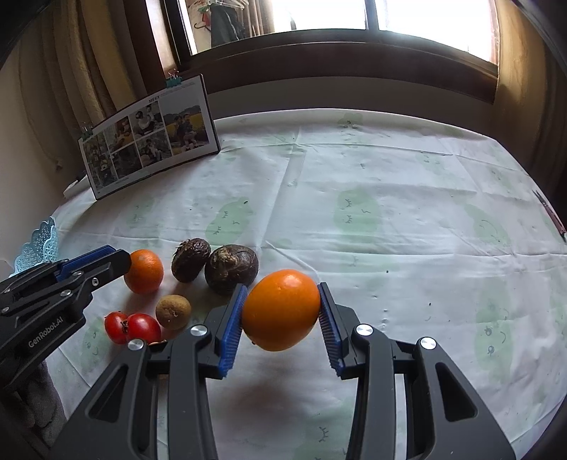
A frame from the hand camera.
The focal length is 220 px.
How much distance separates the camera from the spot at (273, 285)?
98 millimetres.
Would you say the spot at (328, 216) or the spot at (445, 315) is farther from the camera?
The spot at (328, 216).
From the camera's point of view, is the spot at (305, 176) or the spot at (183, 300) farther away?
The spot at (305, 176).
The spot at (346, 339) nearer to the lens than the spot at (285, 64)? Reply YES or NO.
YES.
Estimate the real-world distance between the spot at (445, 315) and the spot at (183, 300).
186 millimetres.
